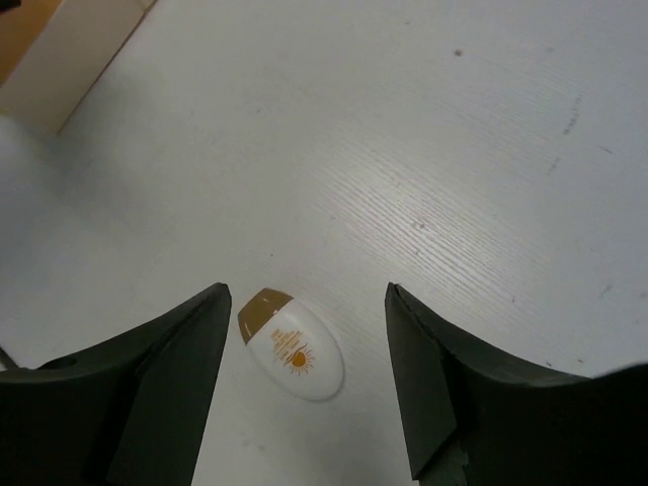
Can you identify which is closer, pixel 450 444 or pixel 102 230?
pixel 450 444

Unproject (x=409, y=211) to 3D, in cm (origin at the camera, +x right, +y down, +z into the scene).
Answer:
(7.1, -3.2, 33.2)

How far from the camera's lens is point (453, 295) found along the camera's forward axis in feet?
1.032

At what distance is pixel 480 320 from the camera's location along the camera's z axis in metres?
0.307

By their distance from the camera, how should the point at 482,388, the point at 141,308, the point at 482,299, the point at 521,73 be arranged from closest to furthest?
the point at 482,388
the point at 482,299
the point at 521,73
the point at 141,308

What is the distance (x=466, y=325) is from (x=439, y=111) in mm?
181

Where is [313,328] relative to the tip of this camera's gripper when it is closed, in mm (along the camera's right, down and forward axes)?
(-2, 47, 166)

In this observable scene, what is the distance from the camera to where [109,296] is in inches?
14.98

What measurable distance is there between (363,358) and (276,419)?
89 mm

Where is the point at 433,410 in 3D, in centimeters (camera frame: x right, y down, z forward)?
(2.6, 3.8, 9.3)

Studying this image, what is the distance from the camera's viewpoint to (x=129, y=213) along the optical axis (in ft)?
1.280

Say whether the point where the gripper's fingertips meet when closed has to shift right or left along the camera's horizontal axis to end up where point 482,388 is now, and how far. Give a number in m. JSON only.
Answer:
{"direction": "right", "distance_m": 0.033}

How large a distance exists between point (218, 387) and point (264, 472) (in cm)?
7.9

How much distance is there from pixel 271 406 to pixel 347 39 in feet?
1.103

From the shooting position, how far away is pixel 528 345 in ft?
0.977

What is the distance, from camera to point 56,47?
372 millimetres

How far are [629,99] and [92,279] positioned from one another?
0.498 meters

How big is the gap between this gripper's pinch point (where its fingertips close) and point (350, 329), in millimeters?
187

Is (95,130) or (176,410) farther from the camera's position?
(95,130)

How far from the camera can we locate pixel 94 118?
0.418 meters

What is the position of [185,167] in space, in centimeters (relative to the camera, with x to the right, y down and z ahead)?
(-13.5, -7.9, 38.4)

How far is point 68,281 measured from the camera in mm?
393

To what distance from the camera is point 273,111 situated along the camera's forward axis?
37.4 centimetres

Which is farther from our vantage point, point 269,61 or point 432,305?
point 269,61

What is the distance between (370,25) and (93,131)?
0.992ft

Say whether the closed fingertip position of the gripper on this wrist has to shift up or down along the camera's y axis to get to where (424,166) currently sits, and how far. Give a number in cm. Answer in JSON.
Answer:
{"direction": "up", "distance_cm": 8.6}

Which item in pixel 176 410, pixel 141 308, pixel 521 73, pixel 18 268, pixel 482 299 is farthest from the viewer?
pixel 18 268
